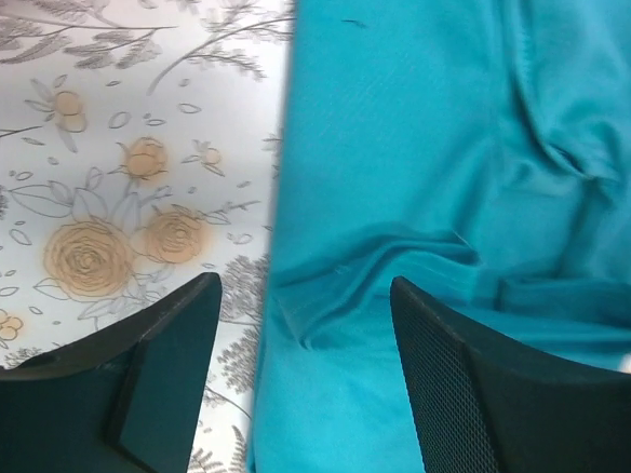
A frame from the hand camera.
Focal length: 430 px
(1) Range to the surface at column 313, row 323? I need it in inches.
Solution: 7.9 inches from the camera.
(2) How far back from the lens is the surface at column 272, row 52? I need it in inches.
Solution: About 7.5 inches from the camera.
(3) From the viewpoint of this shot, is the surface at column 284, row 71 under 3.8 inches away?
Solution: No
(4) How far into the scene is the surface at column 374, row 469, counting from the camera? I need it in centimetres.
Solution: Estimated at 25.0 centimetres.
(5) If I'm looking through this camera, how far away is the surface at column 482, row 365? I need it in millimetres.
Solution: Roughly 74 millimetres from the viewpoint.
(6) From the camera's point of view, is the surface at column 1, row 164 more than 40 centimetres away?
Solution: No
